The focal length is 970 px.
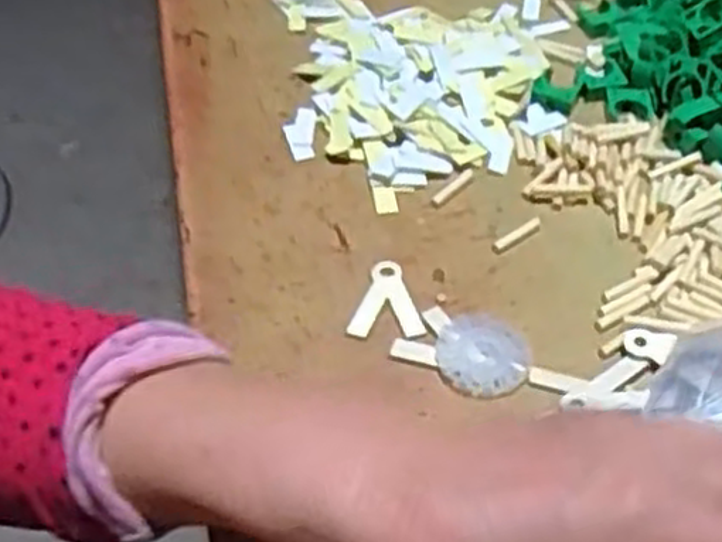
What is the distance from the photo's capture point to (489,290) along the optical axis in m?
0.432

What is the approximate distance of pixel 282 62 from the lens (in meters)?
0.548

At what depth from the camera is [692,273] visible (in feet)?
1.398

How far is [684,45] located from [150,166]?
1.251 m

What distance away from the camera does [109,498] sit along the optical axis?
0.313 meters

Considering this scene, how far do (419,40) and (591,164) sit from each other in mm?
123

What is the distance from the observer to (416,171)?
1.580 feet

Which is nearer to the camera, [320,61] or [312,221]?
[312,221]

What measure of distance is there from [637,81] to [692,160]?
0.206 feet

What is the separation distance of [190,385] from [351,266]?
0.138m

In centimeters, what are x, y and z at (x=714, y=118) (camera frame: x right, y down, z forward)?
(18.2, -8.0, 48.5)

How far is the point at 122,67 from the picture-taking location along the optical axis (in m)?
1.691

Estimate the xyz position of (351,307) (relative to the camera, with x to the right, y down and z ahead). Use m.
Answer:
(-0.003, 0.016, 0.422)

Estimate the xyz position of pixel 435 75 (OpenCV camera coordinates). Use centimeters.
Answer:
(4.1, -10.3, 52.0)

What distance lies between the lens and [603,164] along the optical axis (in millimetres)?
478

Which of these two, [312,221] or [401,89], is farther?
[401,89]

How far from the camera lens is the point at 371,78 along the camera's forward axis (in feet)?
1.690

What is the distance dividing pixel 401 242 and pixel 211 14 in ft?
0.677

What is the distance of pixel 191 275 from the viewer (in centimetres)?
44.6

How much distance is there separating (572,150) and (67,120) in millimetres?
1307
